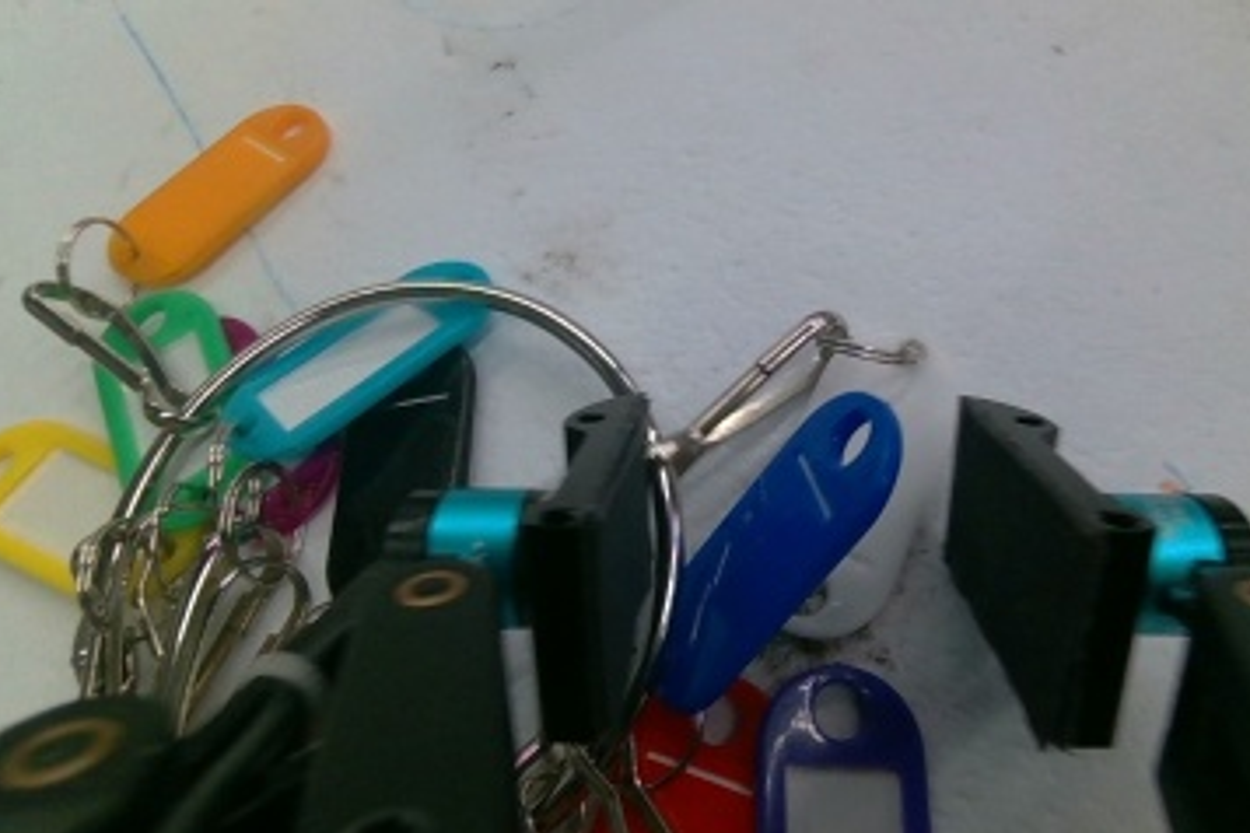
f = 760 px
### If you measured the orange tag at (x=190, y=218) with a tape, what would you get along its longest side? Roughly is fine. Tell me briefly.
The estimated length of the orange tag at (x=190, y=218) is 47 mm.

